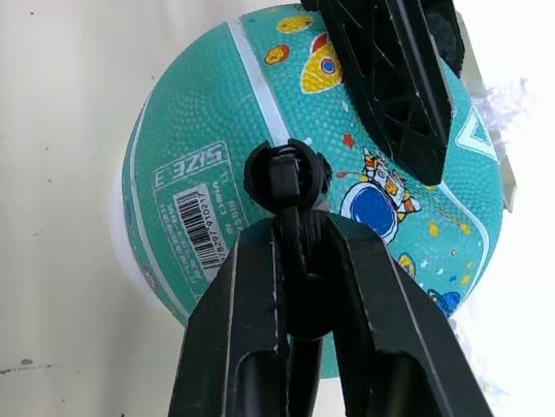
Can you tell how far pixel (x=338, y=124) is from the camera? 0.128 meters
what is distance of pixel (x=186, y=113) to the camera 0.131 meters
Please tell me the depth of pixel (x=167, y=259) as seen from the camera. 0.138 meters
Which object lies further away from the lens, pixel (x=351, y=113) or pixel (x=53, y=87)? pixel (x=53, y=87)
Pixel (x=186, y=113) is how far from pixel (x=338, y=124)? 0.050 meters
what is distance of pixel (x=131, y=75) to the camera 0.236 meters
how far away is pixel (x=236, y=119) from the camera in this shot 0.123 meters
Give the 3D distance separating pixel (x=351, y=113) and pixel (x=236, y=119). 0.038 meters
